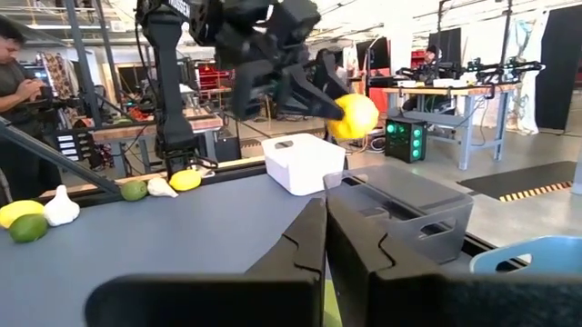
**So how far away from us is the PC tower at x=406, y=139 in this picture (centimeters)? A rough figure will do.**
Somewhere near 363 cm.

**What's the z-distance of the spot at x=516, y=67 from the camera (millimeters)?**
The spot at x=516, y=67 sits about 2933 mm away.

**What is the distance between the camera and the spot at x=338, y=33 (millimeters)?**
4521 mm.

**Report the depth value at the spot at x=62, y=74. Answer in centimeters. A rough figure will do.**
Estimated at 330 cm.

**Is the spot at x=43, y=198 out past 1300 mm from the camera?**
No.

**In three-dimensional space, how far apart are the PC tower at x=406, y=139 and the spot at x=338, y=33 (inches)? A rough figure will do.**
That's roughly 81 in.

